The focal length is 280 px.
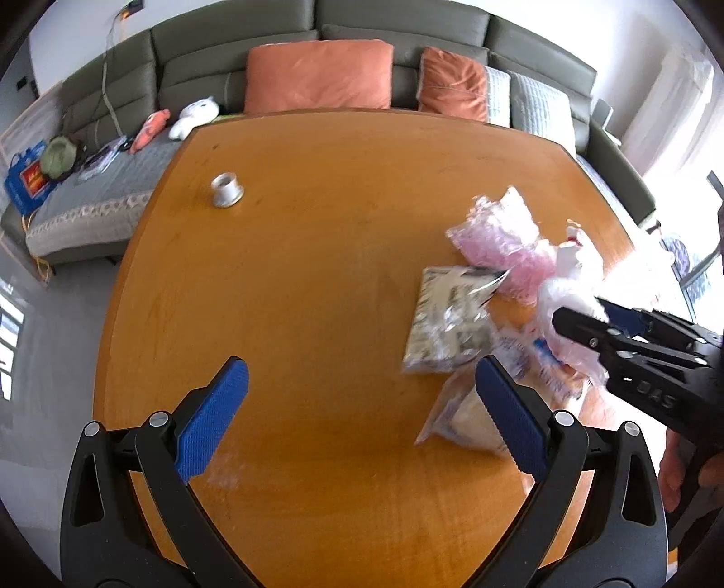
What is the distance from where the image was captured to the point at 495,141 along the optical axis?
15.42 inches

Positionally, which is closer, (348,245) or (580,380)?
(580,380)

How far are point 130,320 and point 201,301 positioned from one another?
0.083m

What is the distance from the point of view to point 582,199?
1.147 feet

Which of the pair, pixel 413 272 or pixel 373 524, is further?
pixel 413 272

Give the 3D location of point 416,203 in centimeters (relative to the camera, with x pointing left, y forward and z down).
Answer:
(-5.6, 28.6, -9.1)

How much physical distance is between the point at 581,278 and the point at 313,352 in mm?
211

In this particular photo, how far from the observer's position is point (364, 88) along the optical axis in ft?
2.693

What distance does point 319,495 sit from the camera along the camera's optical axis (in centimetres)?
14.7

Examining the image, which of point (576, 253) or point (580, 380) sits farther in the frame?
point (576, 253)

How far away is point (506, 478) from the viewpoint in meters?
0.156

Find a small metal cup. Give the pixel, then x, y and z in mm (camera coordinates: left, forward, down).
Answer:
(226, 190), at (143, 251, -102)

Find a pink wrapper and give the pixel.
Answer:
(506, 239)

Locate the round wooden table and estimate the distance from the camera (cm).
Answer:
(316, 281), 22.8 cm

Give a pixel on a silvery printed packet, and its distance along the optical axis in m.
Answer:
[447,326], 0.174 m

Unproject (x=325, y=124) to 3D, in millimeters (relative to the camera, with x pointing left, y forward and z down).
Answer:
(57, 360, -243)

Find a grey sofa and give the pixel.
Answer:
[407,49]

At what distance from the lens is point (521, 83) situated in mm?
805

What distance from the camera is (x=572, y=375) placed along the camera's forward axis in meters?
0.145

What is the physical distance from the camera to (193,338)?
7.56 inches

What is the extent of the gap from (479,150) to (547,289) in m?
0.297

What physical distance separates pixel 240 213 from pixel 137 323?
151 millimetres

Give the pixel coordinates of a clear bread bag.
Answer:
[461,420]
